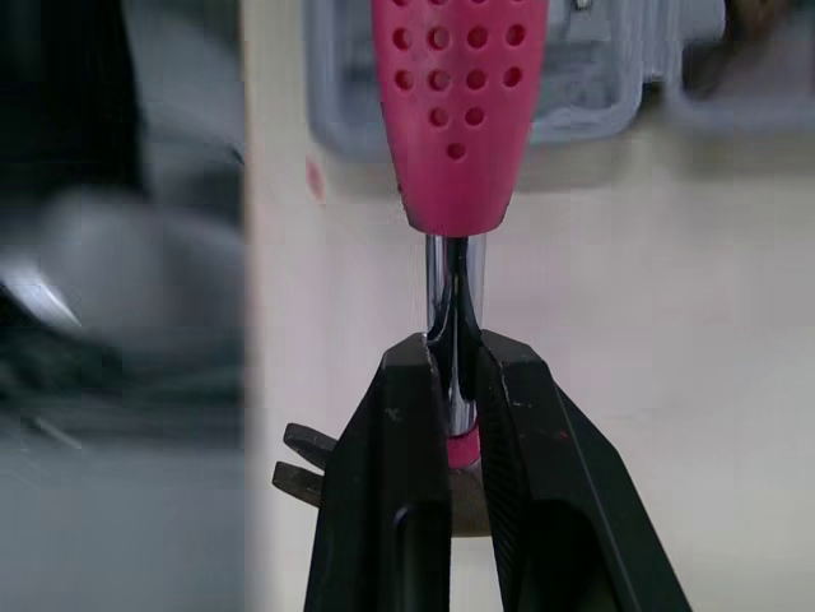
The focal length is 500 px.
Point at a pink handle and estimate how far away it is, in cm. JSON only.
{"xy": [460, 63], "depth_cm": 6.7}
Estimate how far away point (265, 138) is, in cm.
20.6
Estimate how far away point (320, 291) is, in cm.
20.3
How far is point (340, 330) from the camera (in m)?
0.20
